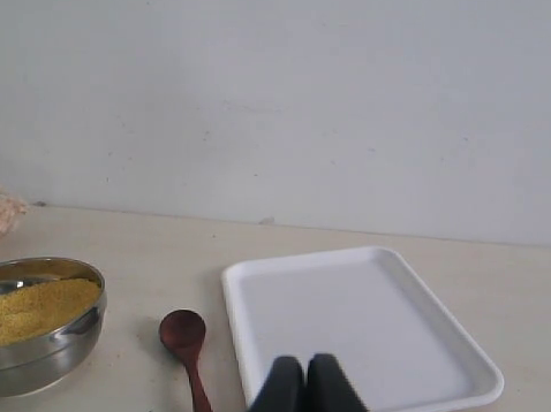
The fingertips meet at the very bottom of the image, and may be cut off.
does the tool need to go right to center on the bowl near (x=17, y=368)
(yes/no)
no

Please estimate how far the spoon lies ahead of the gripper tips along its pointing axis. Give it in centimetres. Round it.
approx. 35 cm

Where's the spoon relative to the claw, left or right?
left

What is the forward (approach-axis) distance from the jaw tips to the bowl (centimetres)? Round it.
approx. 25 cm

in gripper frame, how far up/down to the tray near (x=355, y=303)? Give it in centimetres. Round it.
down 18 cm

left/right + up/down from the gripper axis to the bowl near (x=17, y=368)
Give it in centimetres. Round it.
left 20 cm, down 15 cm

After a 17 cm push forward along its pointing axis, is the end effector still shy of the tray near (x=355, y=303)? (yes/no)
yes

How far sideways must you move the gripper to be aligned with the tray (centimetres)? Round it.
right 5 cm

